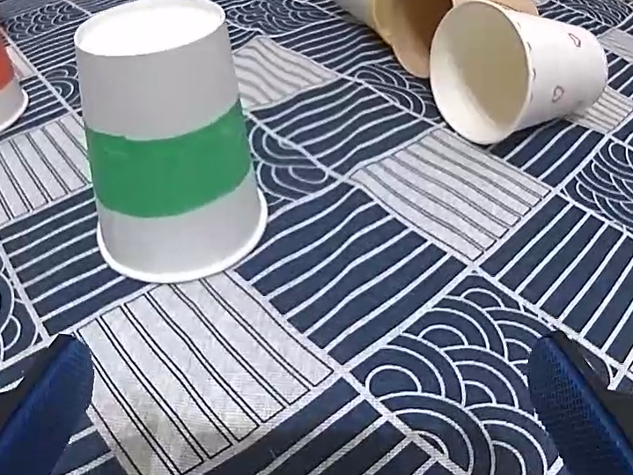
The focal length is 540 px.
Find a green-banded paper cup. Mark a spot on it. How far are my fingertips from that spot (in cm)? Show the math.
Where the fingertips would meet: at (306, 337), depth ≈ 12.9 cm
Green-banded paper cup: at (180, 203), depth ≈ 18.6 cm
Ahead = object depth - fingertip depth = 18.6 - 12.9 = 5.7 cm
Right of the fingertips ≈ -4.4 cm
Down from the fingertips ≈ -3.1 cm
Distance = √(ahead² + right² + down²) = √(5.7² + (-4.4)² + (-3.1)²) = 7.8 cm
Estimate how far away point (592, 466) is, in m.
0.076
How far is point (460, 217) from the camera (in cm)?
23.3
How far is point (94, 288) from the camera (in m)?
0.199
